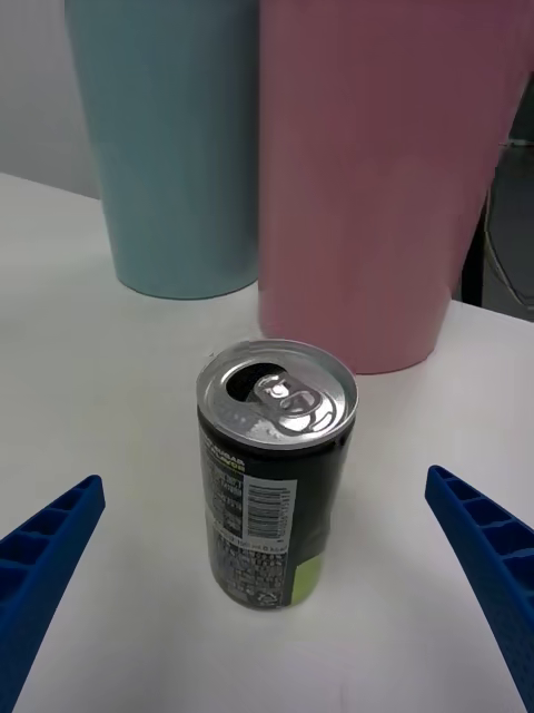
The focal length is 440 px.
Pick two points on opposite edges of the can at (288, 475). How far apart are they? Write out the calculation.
Physical span ~ 4.6 cm
Endpoints: (203, 475), (339, 475)
Span in pixels = 339 - 203 = 136 px
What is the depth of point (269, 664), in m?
0.167
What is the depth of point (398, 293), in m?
0.276
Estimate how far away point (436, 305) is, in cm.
29.7
